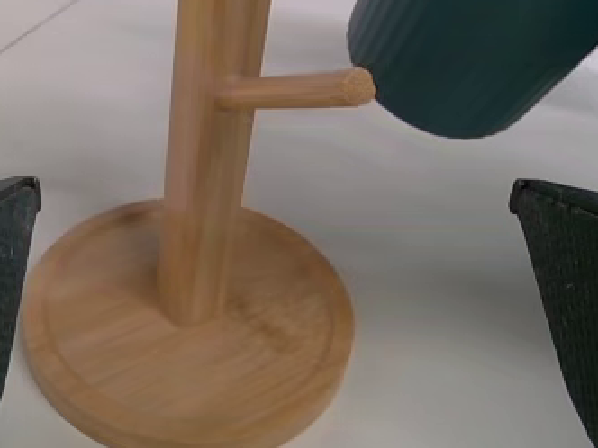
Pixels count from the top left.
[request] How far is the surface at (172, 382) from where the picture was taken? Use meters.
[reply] ~0.254 meters
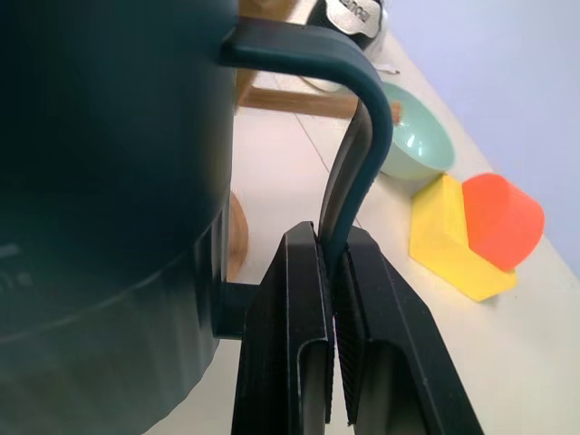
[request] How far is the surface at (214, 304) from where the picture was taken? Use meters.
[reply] ~0.092 meters
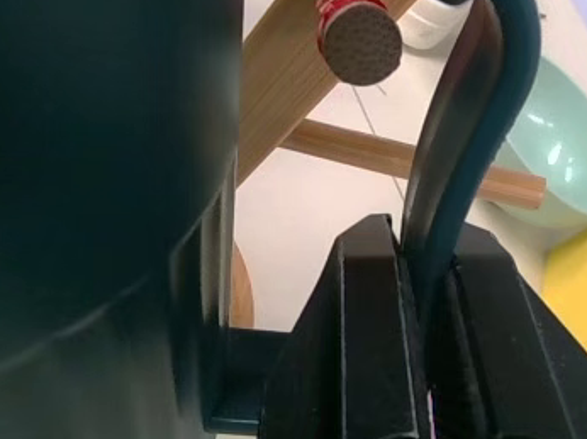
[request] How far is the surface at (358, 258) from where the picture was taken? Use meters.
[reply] ~0.076 meters
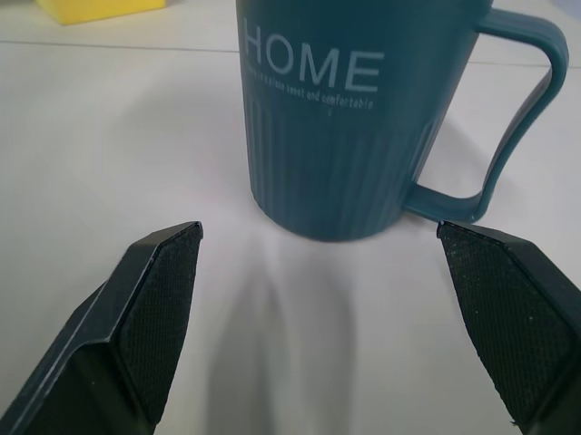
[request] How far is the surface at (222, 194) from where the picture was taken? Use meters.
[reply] ~0.168 meters
